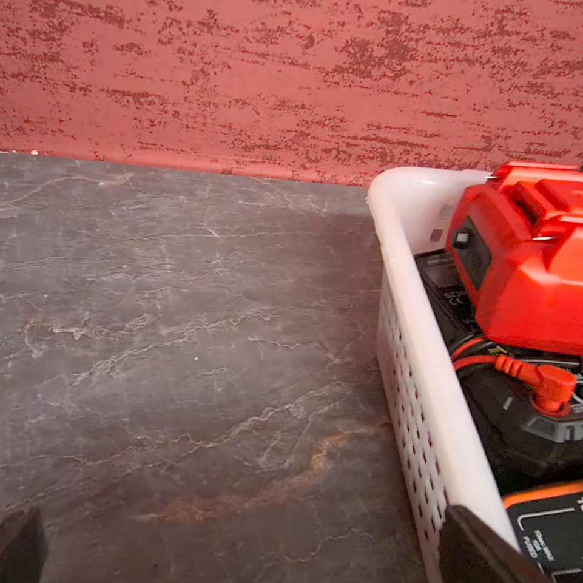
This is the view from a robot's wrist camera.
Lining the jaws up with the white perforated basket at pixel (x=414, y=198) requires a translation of 0.099 m to the right and 0.031 m up.
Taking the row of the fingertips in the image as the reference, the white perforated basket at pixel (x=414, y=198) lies above it.
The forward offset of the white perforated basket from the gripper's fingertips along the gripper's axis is 0.166 m.
